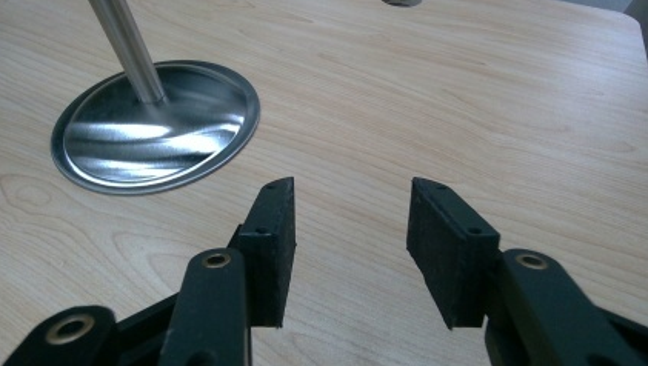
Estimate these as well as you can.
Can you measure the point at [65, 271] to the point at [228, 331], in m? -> The distance is about 0.176 m.
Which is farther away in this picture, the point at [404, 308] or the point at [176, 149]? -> The point at [176, 149] is farther.
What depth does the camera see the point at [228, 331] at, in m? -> It's about 0.052 m away.
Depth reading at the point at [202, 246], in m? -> Around 0.186 m.
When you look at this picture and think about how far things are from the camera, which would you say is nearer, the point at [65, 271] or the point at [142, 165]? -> The point at [65, 271] is closer.
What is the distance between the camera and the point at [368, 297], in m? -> Maybe 0.170 m.
